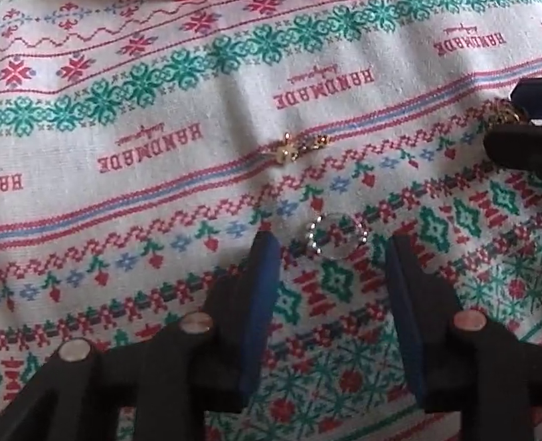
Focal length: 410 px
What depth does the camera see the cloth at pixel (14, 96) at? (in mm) approximately 134 mm
